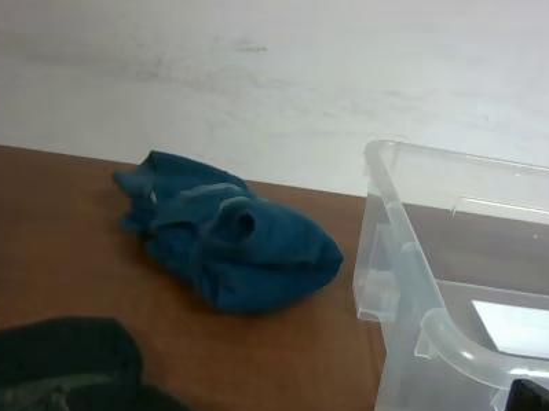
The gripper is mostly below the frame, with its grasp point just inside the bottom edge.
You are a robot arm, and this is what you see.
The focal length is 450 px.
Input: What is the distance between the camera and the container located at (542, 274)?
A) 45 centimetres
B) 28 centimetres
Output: A)
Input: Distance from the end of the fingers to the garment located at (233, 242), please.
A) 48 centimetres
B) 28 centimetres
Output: B)
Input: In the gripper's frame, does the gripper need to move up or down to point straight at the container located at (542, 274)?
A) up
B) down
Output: B)
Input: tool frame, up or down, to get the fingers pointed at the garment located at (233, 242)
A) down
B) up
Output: A)
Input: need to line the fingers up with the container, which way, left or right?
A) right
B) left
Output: A)
